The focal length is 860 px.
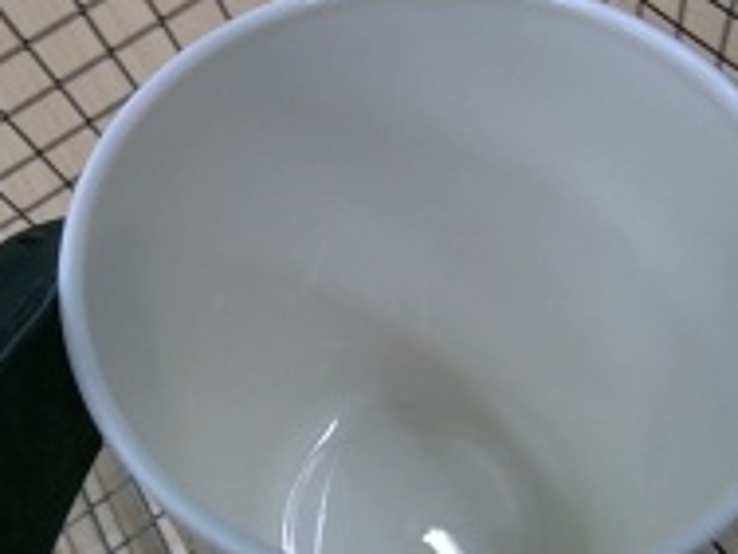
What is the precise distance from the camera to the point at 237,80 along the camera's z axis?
0.286 ft

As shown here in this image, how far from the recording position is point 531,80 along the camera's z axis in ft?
0.301

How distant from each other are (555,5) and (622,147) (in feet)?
0.056

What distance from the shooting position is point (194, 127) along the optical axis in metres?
0.086

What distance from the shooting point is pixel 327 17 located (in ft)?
0.287

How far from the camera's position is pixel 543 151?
0.320ft

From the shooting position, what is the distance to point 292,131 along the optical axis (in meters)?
0.094

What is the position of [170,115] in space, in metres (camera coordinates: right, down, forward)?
(-0.020, -0.016, 0.083)

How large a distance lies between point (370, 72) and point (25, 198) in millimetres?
223

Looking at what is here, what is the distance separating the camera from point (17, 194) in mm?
284

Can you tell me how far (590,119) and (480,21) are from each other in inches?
0.63

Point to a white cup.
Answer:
(449,320)

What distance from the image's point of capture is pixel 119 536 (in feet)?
0.722

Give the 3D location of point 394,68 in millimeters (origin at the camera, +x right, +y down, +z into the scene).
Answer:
(3, -23, 92)

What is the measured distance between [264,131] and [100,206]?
22 mm
